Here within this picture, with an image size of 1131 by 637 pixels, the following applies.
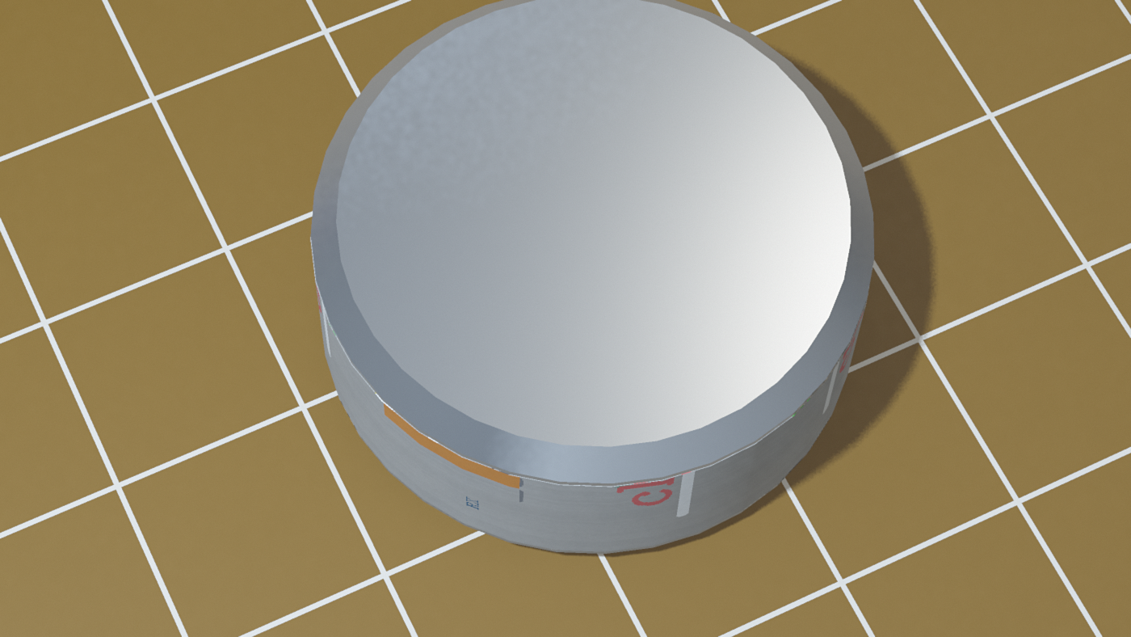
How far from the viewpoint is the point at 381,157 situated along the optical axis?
1.342ft

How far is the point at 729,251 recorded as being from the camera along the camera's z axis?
0.403m

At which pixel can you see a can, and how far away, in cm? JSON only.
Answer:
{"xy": [590, 269], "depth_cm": 40.1}

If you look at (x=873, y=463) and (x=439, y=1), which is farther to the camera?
(x=439, y=1)

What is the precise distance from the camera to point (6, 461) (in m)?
0.424

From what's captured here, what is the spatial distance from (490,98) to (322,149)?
0.152 feet

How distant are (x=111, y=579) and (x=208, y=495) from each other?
0.020 metres

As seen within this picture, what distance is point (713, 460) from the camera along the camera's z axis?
0.392 m

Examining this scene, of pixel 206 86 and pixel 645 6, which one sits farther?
pixel 206 86

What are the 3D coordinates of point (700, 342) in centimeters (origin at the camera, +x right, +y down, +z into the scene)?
(2.0, 0.3, 39.6)

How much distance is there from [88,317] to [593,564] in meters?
0.091

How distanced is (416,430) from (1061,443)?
10.6cm

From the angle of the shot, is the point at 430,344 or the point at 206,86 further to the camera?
the point at 206,86

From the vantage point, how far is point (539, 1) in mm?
422

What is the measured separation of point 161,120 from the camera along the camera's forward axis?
452 millimetres

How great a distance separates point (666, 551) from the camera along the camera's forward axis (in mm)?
419

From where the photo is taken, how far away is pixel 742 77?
0.417m

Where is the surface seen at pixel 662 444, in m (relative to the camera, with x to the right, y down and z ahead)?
(0.014, 0.018, 0.389)
